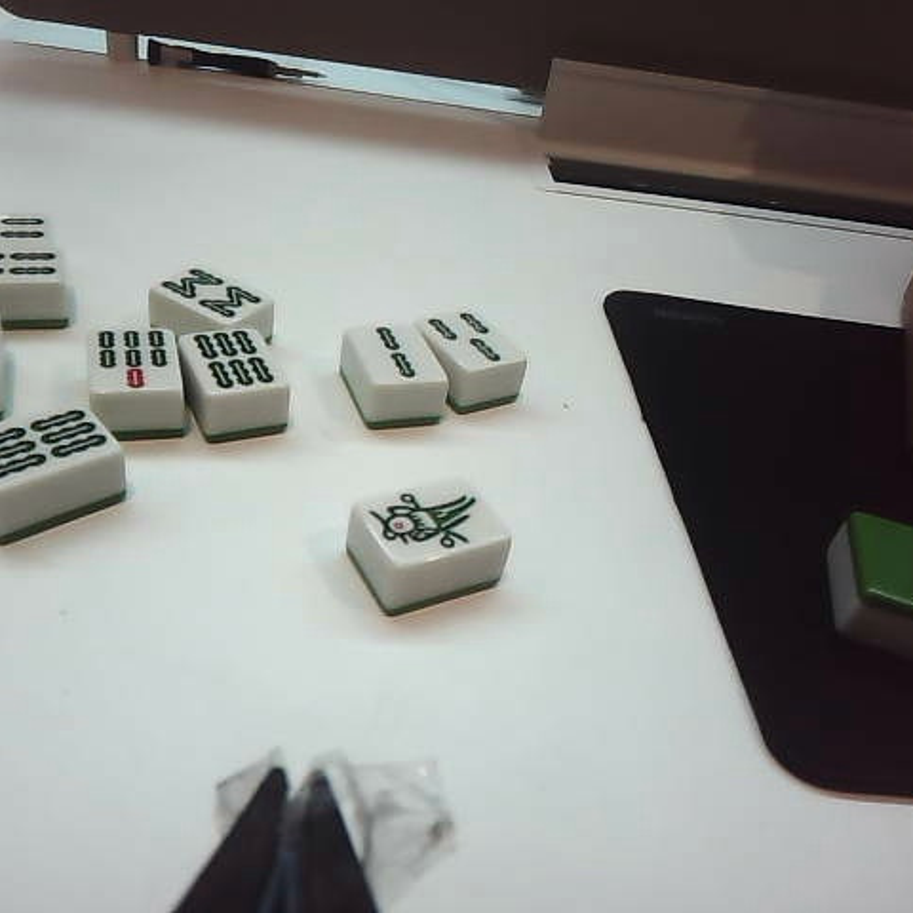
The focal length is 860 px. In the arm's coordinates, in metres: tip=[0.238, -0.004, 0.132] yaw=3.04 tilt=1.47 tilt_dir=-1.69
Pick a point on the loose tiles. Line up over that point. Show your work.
Loose tiles: pixel (425, 543)
Where the gripper would land: below the image
Gap right in the image ≈ 0.031 m
Gap up in the image ≈ 0.148 m
Image right, in the arm's axes = (cos(yaw), sin(yaw)) = (cos(3.04), sin(3.04)) = (-0.995, 0.101)
Image up, in the arm's axes = (-sin(yaw), cos(yaw)) = (-0.101, -0.995)
Move = gap right × image right + gap up × image up = 0.031 × (-0.995, 0.101) + 0.148 × (-0.101, -0.995) = (-0.046, -0.144) m
Target = tip + move = (0.238, -0.004) + (-0.046, -0.144) = (0.192, -0.148) m
Distance to move = √((-0.046)² + (-0.144)²) = 0.151 m
Lined up before the move (within 0.02 m)? 0.151 ≥ 0.02, so no
